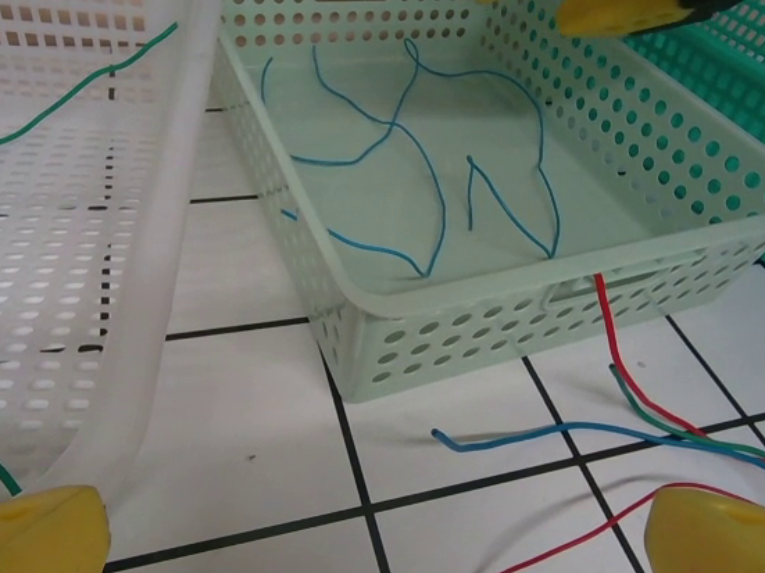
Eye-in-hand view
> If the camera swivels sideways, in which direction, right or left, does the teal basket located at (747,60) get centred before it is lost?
Right
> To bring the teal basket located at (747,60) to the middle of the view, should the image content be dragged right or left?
Left
